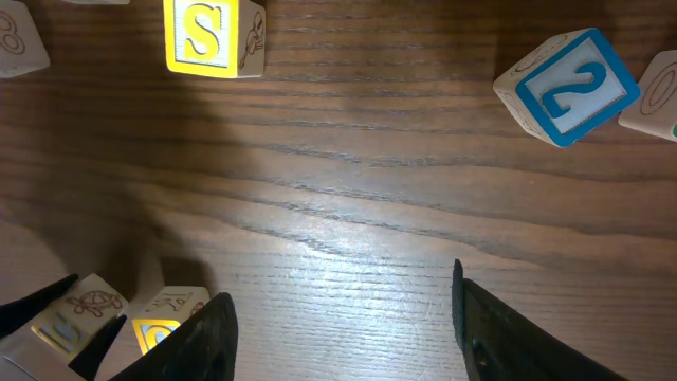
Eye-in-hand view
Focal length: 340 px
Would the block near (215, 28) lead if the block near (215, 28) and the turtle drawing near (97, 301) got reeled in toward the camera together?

yes

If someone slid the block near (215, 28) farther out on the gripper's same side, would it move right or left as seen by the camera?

left

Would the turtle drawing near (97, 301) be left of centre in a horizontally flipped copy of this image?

no

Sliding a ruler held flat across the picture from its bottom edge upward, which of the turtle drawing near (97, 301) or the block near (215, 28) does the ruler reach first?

the turtle drawing

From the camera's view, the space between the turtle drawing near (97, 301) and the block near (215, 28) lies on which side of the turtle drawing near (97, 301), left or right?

right

